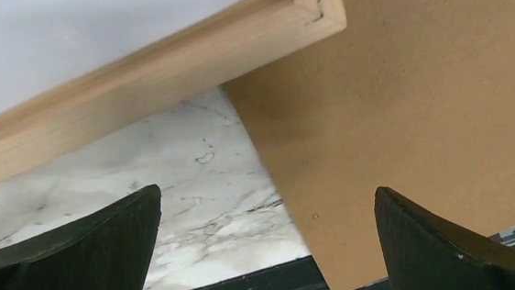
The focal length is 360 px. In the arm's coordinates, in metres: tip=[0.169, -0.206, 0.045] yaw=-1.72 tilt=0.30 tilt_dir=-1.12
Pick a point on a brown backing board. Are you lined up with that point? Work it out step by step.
Brown backing board: pixel (440, 100)
Going straight down, the gripper lands at: (252, 144)
Offset right in the picture ≈ 0.097 m
Offset up in the picture ≈ 0.012 m
Picture right, in the arm's axes = (cos(yaw), sin(yaw)) = (cos(-1.72), sin(-1.72)) = (-0.149, -0.989)
Picture up, in the arm's axes = (-sin(yaw), cos(yaw)) = (0.989, -0.149)
Move = offset right * picture right + offset up * picture up = 0.097 * (-0.149, -0.989) + 0.012 * (0.989, -0.149) = (-0.003, -0.098) m
Target = tip + move = (0.169, -0.206) + (-0.003, -0.098) = (0.166, -0.304) m
Length of the move = sqrt((-0.003)^2 + (-0.098)^2) = 0.098 m
Lined up (within 0.02 m)? 0.098 >= 0.02, so no
